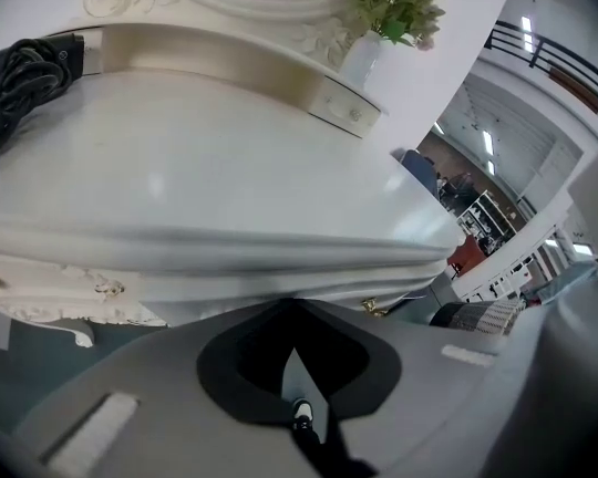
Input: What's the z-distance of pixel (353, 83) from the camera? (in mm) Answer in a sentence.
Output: The depth of pixel (353, 83) is 252 mm.
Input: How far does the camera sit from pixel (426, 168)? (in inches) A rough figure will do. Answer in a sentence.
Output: Seen from the camera, pixel (426, 168) lies at a depth of 25 in.
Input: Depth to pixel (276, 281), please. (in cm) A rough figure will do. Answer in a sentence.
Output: From the lens, pixel (276, 281) is about 10 cm away.
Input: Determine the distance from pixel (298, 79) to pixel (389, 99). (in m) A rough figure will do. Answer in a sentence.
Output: The distance separating pixel (298, 79) and pixel (389, 99) is roughly 0.35 m.
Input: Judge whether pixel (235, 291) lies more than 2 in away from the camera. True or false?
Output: True.
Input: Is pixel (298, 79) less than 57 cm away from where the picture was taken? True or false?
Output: True.
